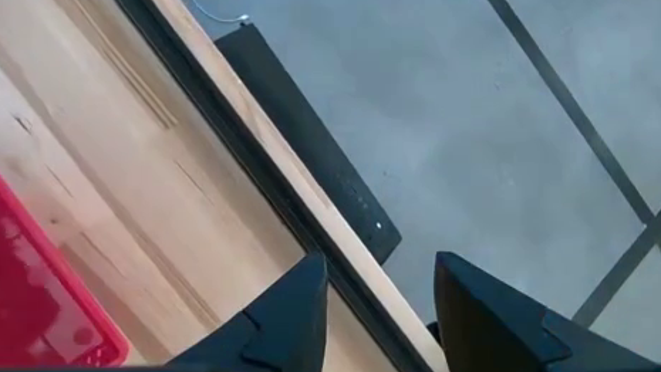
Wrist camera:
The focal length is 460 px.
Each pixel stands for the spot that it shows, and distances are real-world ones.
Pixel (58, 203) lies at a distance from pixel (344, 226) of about 21.7 cm.
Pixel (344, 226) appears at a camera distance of 39.7 cm.
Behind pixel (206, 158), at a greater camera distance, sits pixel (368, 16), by 100.3 cm.
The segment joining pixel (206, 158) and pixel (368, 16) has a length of 113.3 cm.
